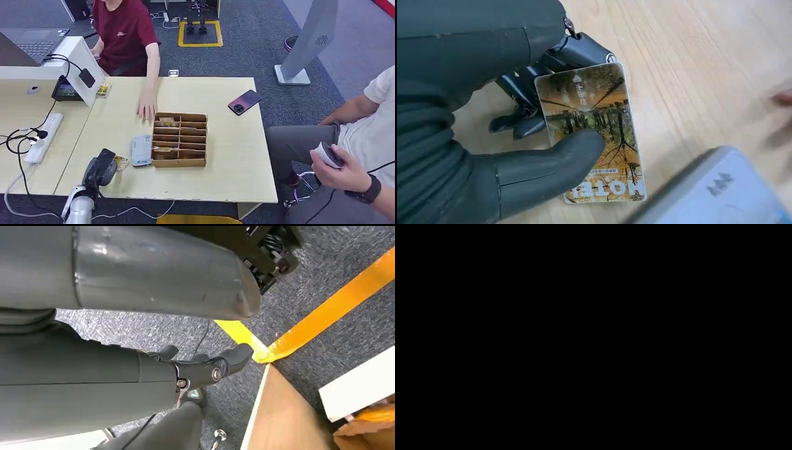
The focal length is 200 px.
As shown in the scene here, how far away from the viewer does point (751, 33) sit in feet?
0.694

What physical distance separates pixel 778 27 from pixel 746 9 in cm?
4.0

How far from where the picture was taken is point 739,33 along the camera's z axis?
0.686 feet

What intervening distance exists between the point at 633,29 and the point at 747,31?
0.130 m

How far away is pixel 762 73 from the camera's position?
190 mm

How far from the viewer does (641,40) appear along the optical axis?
0.185m

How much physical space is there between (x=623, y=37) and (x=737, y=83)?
11.2 cm

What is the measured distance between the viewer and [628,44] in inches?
7.11

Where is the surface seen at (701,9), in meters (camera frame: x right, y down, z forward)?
(0.113, -0.113, 0.216)

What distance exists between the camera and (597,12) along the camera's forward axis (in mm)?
192

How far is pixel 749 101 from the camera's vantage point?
174 millimetres

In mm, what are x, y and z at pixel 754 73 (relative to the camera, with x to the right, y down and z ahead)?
(149, -37, 188)

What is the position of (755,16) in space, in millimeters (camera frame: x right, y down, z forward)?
(179, -110, 225)

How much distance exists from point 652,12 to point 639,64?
69 millimetres

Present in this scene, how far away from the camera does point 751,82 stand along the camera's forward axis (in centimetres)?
18.3

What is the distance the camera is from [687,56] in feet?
0.605

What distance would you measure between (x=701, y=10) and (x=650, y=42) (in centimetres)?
8.5

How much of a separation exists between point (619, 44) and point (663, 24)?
0.056 meters
